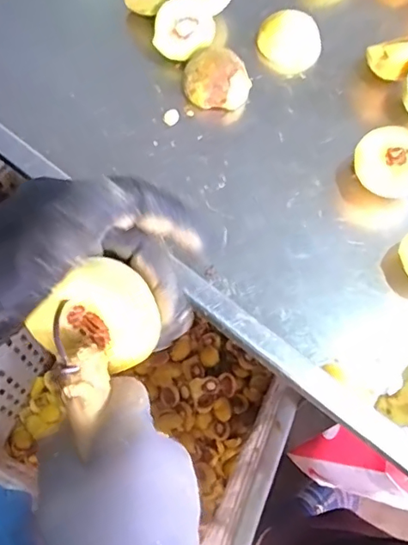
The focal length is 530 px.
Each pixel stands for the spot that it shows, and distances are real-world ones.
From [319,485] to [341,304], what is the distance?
1.210 ft

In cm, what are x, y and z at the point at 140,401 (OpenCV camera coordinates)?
(-3.1, 6.3, 25.3)

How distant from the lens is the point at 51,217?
0.657ft

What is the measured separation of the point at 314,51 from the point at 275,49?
0.151 feet

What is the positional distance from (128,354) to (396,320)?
296 millimetres

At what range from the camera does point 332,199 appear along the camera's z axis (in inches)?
20.53

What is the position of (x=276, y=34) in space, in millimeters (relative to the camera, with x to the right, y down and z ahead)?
(77, -256, 590)

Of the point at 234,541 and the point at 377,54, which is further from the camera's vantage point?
the point at 377,54

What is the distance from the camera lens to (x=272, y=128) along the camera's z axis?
0.55m

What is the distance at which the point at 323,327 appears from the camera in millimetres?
465

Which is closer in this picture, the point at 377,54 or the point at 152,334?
the point at 152,334

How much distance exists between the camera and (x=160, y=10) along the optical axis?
1.864ft

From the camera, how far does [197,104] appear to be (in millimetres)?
555

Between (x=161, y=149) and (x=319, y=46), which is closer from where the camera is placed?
(x=161, y=149)

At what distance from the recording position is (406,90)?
546 millimetres

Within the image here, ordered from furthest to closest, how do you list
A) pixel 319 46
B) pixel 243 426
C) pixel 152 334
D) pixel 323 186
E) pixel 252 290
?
pixel 243 426 > pixel 319 46 > pixel 323 186 > pixel 252 290 > pixel 152 334

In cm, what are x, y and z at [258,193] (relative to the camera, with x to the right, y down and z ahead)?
(5.2, -7.5, 51.9)

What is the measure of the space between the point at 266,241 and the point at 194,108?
16.9 cm

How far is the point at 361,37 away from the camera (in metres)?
0.62

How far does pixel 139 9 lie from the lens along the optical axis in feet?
1.91

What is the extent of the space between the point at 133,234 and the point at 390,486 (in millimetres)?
440

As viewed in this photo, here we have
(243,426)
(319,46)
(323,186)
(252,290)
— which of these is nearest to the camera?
(252,290)

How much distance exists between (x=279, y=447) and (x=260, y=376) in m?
0.22
